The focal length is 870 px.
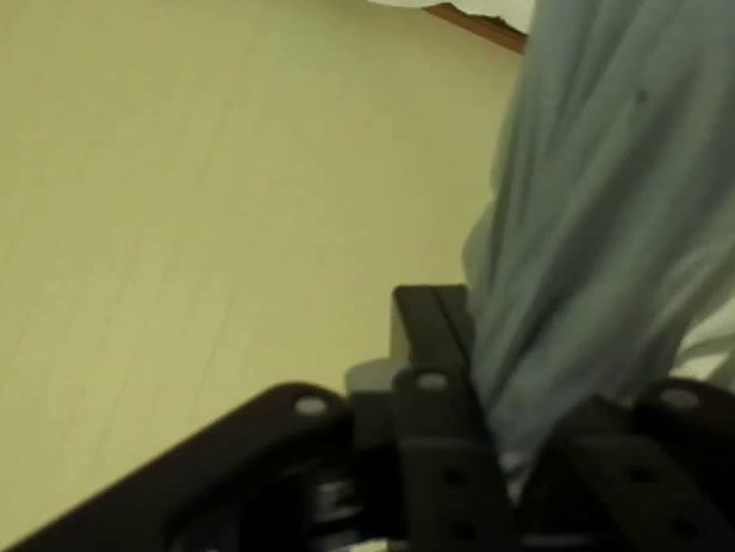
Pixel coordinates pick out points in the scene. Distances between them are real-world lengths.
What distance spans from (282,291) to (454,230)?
437 mm

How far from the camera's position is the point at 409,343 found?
0.487 feet

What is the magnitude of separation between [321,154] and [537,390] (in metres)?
1.864

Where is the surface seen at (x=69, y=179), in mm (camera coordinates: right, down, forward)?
(-625, -202, 1775)

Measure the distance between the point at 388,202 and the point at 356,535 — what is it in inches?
75.11

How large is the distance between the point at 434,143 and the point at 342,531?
6.446 ft

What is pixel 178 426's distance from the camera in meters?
1.880

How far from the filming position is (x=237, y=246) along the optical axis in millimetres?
1907

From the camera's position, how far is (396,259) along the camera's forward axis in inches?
80.01

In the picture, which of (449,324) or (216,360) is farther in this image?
(216,360)

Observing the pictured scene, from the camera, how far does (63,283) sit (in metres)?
1.781

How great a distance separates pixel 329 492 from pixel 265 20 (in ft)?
6.203

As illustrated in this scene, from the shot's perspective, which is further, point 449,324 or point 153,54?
point 153,54

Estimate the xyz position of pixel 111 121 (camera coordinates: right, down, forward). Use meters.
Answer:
(-0.544, -0.329, 1.799)

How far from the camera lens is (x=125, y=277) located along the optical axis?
1.827 m

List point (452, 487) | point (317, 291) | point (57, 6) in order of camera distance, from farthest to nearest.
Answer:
1. point (317, 291)
2. point (57, 6)
3. point (452, 487)

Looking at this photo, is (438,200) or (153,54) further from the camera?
(438,200)

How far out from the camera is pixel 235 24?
6.170 ft

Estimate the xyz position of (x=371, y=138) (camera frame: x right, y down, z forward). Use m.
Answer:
(0.006, -0.315, 2.002)

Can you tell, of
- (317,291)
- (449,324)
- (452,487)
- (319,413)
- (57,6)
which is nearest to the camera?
(452,487)

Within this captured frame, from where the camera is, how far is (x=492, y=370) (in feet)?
0.433

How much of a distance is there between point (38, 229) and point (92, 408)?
393mm

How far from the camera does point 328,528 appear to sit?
0.126 m
